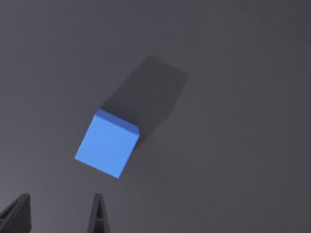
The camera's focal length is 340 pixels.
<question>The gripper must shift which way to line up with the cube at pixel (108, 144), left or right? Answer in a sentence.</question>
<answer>Relative to the end effector, the cube at pixel (108, 144) falls on the right.</answer>
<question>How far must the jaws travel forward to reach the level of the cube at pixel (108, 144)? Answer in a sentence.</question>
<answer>Counting only the direction the gripper points, the cube at pixel (108, 144) is ahead of the jaw tips by 11.6 cm.</answer>
